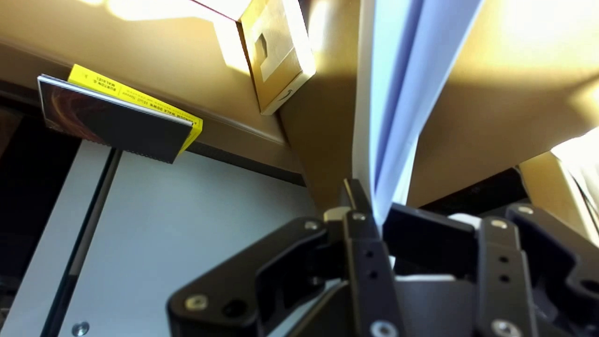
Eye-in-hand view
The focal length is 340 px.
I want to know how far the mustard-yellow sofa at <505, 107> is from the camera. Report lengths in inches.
15.0 in
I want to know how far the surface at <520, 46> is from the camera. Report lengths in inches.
14.0 in
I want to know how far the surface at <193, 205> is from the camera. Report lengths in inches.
82.4 in
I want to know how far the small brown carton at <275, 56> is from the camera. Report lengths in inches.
25.6 in
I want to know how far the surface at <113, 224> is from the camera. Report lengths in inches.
72.3 in
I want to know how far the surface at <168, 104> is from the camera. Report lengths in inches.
23.6 in
